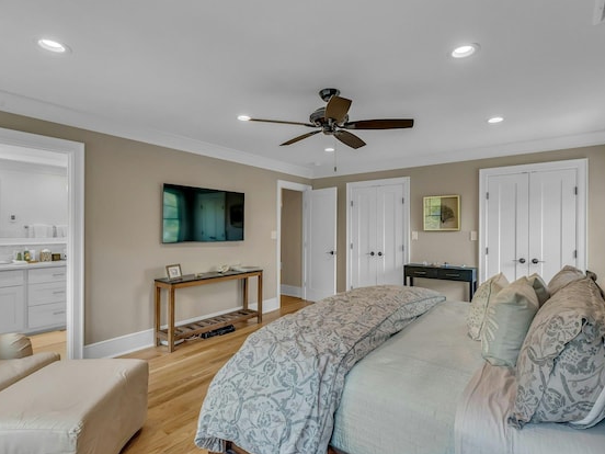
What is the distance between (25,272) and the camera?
4.09m

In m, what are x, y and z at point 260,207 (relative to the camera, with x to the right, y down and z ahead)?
(-0.65, -0.30, 5.09)

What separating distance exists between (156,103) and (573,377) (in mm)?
3256

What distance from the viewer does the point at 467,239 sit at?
450cm

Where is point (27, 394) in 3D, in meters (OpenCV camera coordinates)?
(-1.43, 0.87, 1.74)

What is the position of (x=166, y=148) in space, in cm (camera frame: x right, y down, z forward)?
(-160, -92, 387)

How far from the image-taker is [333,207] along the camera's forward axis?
566 cm

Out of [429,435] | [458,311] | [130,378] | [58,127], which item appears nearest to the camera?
[429,435]

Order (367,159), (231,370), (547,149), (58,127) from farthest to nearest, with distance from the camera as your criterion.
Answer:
(367,159) → (547,149) → (58,127) → (231,370)

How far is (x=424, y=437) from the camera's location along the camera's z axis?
3.92 ft

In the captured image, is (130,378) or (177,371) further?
(177,371)

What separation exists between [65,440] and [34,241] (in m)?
3.98

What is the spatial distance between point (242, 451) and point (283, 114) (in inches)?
103

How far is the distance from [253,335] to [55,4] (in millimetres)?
1924

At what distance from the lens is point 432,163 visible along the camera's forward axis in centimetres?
475

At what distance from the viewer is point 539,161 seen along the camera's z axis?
403 centimetres

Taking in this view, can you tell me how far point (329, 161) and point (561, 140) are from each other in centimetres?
304

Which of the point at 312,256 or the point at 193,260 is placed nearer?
the point at 193,260

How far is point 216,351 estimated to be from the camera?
11.6 ft

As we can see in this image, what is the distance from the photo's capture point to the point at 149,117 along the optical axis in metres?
3.28

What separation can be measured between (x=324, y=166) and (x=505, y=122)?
2.93m

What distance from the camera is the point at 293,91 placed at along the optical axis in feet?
8.50

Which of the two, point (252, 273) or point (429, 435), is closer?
point (429, 435)
